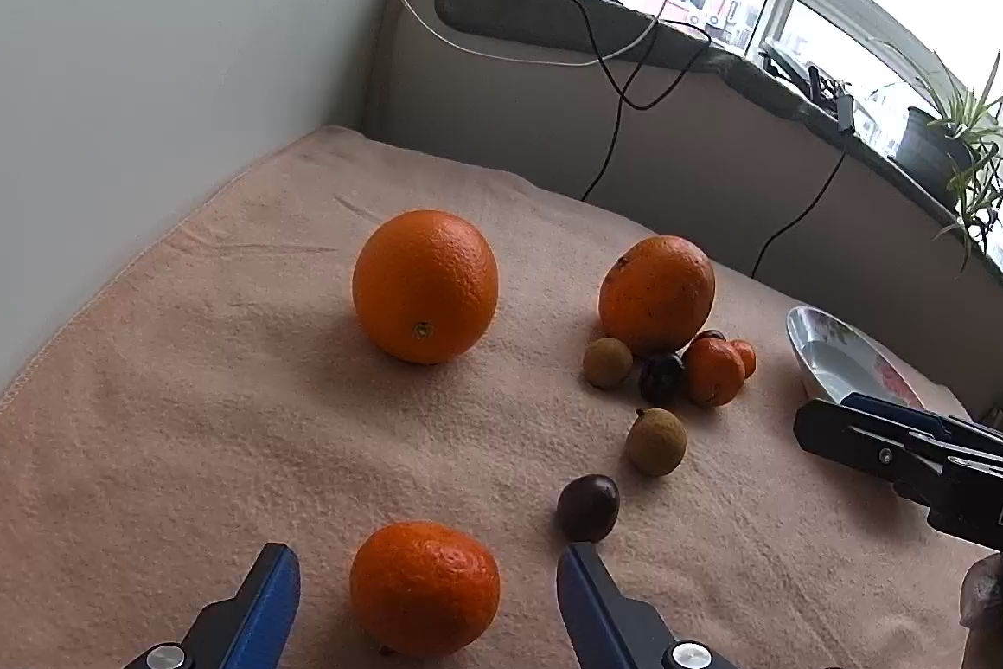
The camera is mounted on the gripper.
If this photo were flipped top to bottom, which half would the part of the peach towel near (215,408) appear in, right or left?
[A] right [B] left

B

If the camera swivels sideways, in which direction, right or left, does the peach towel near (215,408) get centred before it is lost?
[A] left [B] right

A

